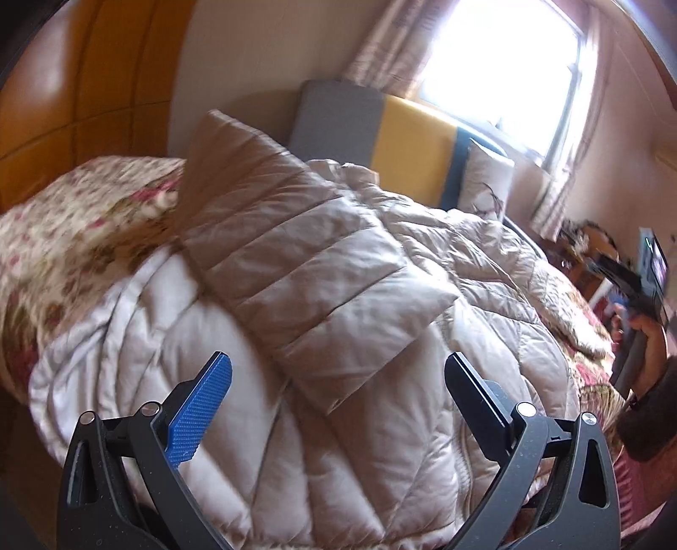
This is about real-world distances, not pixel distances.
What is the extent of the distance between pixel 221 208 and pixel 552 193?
6.351 feet

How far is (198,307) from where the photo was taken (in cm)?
17.3

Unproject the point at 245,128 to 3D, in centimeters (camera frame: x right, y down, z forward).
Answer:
(-11.7, -19.3, 27.0)

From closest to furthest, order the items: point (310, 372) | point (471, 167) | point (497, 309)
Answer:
1. point (310, 372)
2. point (497, 309)
3. point (471, 167)

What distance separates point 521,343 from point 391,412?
0.197 m

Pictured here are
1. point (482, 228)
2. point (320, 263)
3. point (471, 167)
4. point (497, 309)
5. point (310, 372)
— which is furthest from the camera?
point (471, 167)

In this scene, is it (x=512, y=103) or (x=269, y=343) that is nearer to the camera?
(x=269, y=343)

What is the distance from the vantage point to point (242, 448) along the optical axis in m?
0.120

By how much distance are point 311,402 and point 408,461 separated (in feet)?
0.233

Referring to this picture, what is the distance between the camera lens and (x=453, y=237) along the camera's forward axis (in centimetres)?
34.0

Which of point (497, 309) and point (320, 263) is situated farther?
point (497, 309)

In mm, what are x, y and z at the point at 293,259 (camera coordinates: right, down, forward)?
(-33, -17, 189)

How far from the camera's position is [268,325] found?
162 millimetres

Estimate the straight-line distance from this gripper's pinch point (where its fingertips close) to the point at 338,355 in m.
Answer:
0.015

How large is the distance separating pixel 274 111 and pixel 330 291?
1.387m

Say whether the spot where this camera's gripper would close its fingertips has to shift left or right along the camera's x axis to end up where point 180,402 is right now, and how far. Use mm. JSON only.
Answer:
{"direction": "left", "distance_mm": 51}

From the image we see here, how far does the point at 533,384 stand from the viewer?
195 millimetres

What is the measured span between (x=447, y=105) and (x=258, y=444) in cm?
170.9

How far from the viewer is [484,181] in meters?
1.028

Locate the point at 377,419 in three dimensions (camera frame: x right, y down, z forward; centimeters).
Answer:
(2.3, 8.1, 13.8)

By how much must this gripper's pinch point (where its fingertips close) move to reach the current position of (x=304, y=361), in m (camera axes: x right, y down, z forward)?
(-0.020, 0.011, 0.016)

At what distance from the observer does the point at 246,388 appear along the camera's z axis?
0.140 m

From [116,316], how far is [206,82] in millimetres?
1556

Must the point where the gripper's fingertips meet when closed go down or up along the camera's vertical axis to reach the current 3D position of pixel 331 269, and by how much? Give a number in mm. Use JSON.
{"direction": "up", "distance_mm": 44}

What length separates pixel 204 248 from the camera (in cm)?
20.3

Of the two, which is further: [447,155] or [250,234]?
[447,155]

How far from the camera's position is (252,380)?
0.144 metres
